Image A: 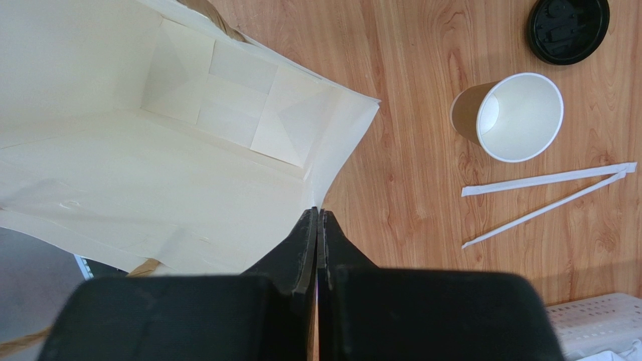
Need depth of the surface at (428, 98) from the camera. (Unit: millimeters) 400 mm
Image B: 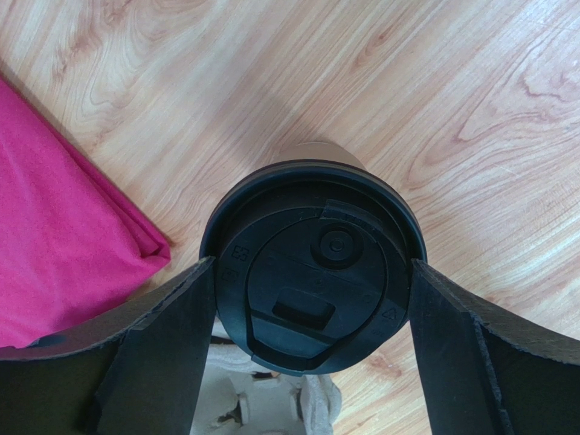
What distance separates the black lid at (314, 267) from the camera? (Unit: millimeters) 139 mm
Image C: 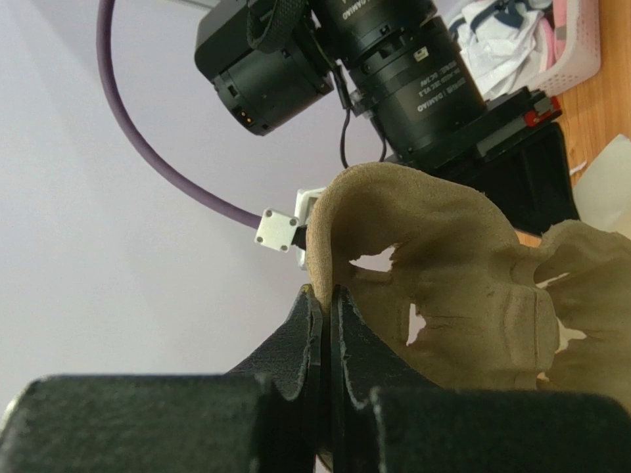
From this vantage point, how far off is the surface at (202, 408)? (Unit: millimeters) 31 mm
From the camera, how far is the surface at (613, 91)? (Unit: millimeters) 584 mm
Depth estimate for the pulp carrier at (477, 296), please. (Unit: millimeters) 164 mm
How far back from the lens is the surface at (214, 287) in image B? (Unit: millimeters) 142 mm
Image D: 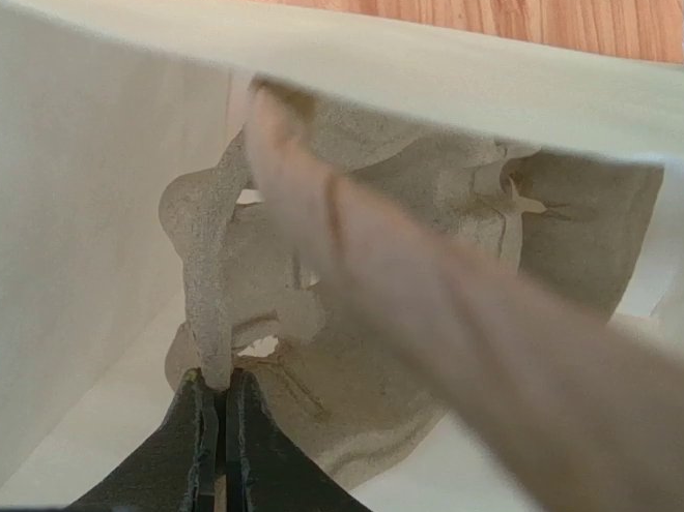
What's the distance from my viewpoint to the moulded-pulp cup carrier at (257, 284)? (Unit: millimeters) 151 mm
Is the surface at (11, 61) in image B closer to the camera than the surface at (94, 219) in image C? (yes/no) yes
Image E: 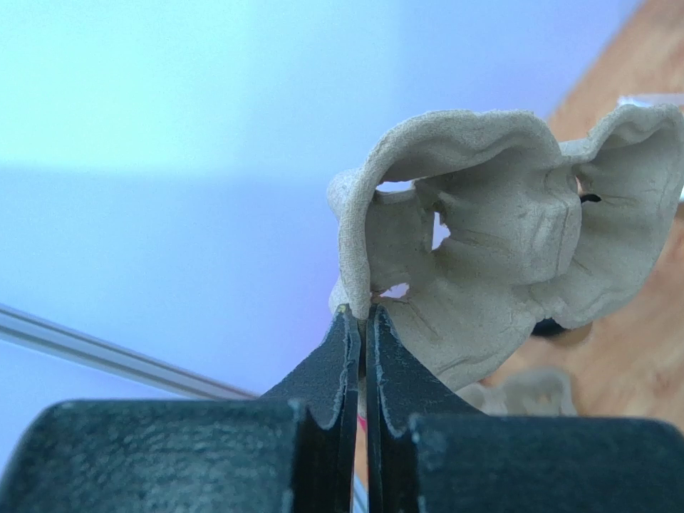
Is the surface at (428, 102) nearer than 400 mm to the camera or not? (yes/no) no
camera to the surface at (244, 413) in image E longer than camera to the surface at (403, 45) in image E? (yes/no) no
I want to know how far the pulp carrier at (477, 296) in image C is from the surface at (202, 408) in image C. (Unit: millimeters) 151 mm
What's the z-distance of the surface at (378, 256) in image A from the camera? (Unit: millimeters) 454 mm
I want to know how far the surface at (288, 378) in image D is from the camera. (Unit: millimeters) 162 mm
